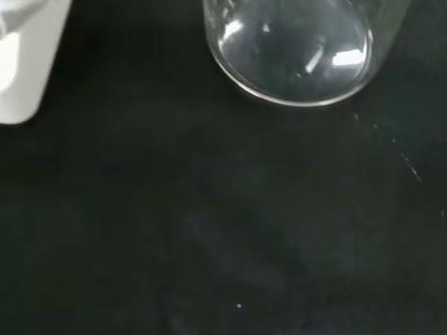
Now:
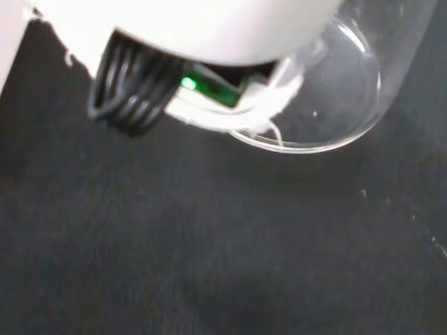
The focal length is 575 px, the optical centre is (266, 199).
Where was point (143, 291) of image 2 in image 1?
[171, 186]
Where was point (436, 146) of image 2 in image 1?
[428, 76]
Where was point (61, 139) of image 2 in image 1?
[113, 56]
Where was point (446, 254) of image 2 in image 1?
[414, 172]
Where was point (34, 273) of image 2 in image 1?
[93, 166]
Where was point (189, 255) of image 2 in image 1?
[208, 160]
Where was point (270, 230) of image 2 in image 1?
[274, 144]
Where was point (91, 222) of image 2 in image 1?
[134, 129]
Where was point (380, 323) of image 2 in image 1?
[349, 223]
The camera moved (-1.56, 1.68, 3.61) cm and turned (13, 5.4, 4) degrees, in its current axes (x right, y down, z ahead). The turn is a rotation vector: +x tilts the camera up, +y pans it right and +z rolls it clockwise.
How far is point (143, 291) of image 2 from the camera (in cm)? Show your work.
Match in image 1: (171, 186)
Lens distortion: small
Without the rotation = (171, 186) rotated by (-13, -5.4, -4) degrees = (115, 328)
Shift in y = 328 - 291 = 37 px
Pixels from centre = 328 - 199 = 129 px
Depth = (focal length * move down - pixels from centre * move ahead) / shift = (575 * 1.68 - 129 * 3.61) / 37 = (966 - 465.69) / 37 = 500.31 / 37 = 13.5 cm
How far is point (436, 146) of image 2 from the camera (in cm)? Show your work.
Match in image 1: (428, 76)
Lens distortion: small
Without the rotation = (428, 76) rotated by (-13, -5.4, -4) degrees = (364, 201)
Shift in x = 364 - 436 = -72 px
Pixels from centre = 364 - 266 = 98 px
Depth = (focal length * move right - pixels from centre * move ahead) / shift = (575 * (-1.56) - 98 * 3.61) / (-72) = (-897 - 353.78) / (-72) = -1250.78 / (-72) = 17.4 cm
